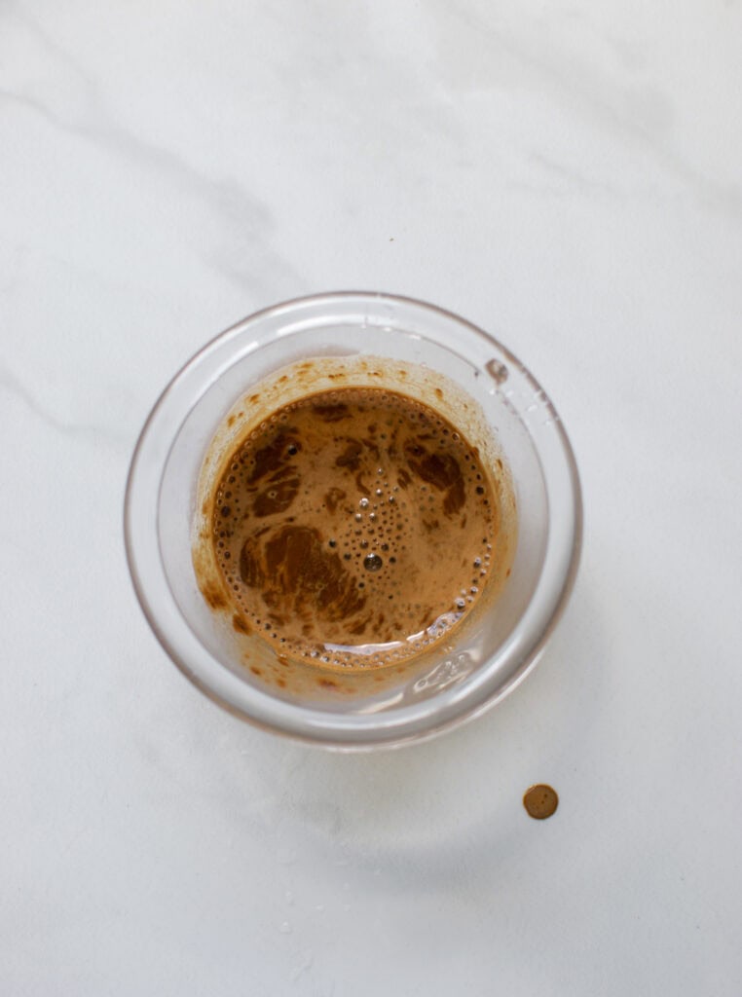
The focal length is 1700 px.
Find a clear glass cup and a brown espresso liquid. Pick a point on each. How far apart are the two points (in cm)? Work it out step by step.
Clear glass cup: pixel (452, 659), depth ≈ 32.0 cm
Brown espresso liquid: pixel (355, 528), depth ≈ 33.4 cm
Gap in the image plane ≈ 3.1 cm
Depth gap = 33.4 - 32.0 = 1.4 cm
Straight-line distance = √(gap in the image plane² + depth gap²) = √(3.1² + 1.4²) = 3.4 cm
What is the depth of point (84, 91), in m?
0.347
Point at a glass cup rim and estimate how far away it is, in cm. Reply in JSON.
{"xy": [243, 690], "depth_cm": 31.2}
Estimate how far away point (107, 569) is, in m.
0.336
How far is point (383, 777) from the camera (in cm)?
33.2
